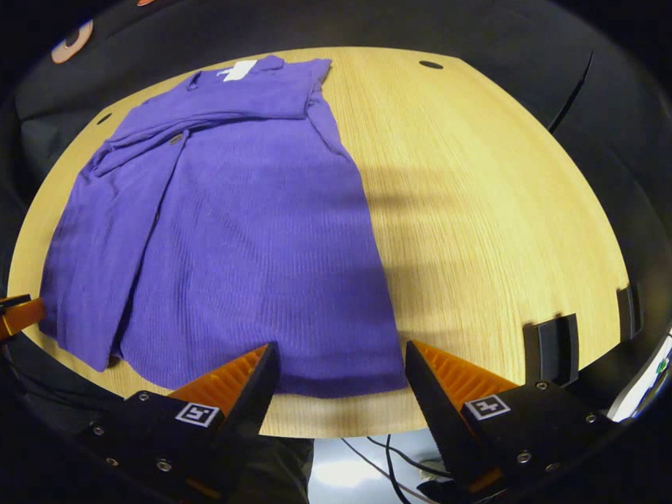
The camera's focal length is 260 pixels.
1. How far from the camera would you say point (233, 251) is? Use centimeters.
Close to 17.7 centimeters.
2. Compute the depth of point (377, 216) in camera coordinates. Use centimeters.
19.8 centimeters or so.
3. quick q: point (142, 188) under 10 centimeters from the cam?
No.
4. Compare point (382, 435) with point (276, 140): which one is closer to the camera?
Point (382, 435) is closer.
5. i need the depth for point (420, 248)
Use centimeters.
Depth: 18.5 centimeters.
